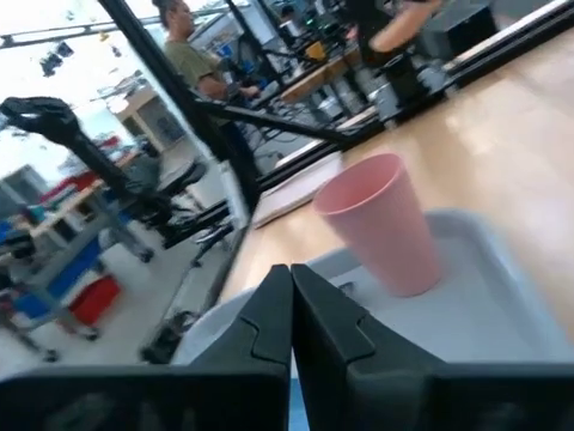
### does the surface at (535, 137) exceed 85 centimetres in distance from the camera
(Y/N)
N.

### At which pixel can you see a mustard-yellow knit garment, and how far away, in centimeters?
This image doesn't seem to have a mustard-yellow knit garment in it.

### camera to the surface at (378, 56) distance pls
About 65.5 centimetres.

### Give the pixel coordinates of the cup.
(379, 234)

